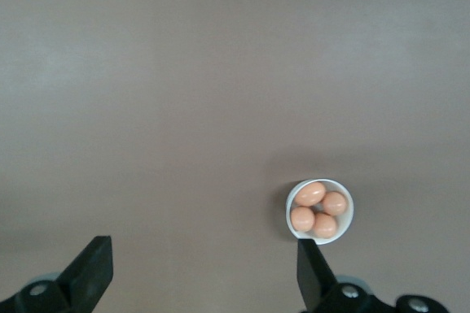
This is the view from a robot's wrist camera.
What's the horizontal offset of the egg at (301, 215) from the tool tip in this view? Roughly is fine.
Right: 14 centimetres
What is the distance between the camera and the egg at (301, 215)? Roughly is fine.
Around 54 centimetres
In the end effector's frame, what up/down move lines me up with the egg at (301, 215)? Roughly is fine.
Down: 13 centimetres
